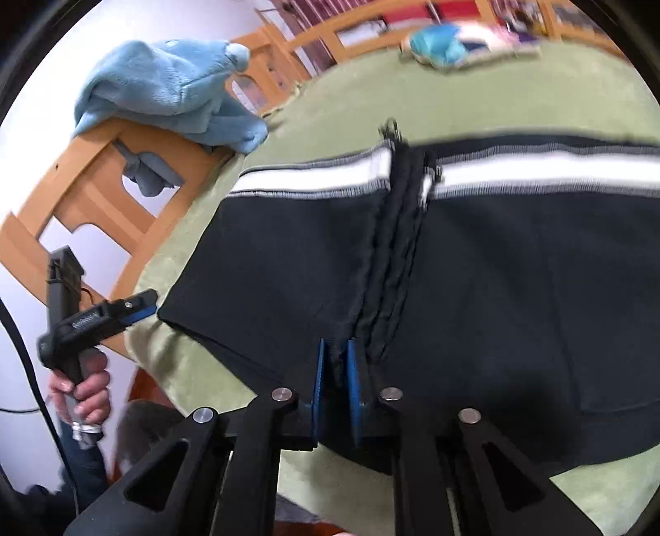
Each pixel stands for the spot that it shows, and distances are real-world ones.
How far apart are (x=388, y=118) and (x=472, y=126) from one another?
0.146m

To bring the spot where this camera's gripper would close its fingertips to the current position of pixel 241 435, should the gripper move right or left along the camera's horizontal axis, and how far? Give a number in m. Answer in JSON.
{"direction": "left", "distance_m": 0.027}

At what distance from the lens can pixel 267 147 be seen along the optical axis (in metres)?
0.534

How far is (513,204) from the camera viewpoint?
0.485ft

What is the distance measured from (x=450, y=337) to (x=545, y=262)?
3.17 inches

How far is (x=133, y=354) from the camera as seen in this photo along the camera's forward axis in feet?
1.053

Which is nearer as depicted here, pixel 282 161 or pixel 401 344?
pixel 401 344

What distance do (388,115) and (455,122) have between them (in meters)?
0.126

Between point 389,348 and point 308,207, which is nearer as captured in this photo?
point 389,348

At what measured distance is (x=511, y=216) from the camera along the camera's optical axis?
0.144 metres

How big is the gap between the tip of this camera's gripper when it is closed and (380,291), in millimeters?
49

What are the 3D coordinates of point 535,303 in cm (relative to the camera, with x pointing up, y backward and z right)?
(-1.3, -11.4, 11.6)

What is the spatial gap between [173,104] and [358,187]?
1.647 ft

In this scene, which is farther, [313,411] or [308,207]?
[308,207]

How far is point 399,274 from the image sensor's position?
0.161 m

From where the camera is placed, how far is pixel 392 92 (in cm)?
40.7

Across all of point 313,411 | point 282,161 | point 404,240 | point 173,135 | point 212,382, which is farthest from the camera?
point 173,135

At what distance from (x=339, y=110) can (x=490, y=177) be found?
0.426 metres

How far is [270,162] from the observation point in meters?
0.449

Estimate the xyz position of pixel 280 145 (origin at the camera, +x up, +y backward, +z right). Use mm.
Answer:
(296, -492, -120)

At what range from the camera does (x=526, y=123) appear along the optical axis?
0.195 meters

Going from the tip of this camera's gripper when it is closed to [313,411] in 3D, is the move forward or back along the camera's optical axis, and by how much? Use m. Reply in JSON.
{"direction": "back", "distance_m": 0.059}

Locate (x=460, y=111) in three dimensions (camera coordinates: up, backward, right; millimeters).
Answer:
(236, -264, 173)

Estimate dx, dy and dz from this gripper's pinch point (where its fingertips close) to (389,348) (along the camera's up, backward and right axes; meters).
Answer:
(-0.002, -0.013, 0.030)

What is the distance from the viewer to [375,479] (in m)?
0.109

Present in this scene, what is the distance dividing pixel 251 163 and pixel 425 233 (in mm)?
494

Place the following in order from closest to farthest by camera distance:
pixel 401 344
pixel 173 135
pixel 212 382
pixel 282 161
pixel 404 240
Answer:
pixel 401 344 < pixel 404 240 < pixel 212 382 < pixel 282 161 < pixel 173 135
